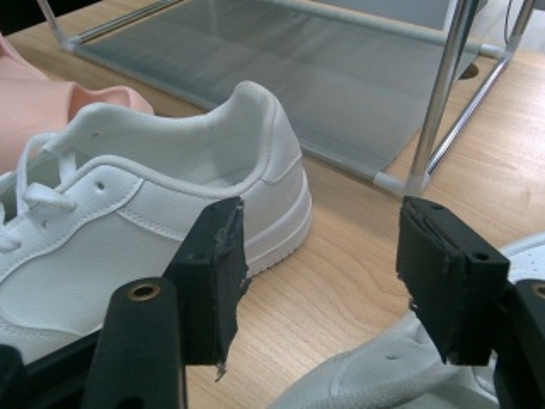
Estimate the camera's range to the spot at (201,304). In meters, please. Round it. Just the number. 0.07
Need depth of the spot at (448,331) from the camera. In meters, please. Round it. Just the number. 0.08
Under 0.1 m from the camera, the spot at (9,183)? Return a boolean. false
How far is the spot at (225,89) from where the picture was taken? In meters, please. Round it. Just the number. 0.39
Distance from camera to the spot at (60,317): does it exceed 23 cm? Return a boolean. false
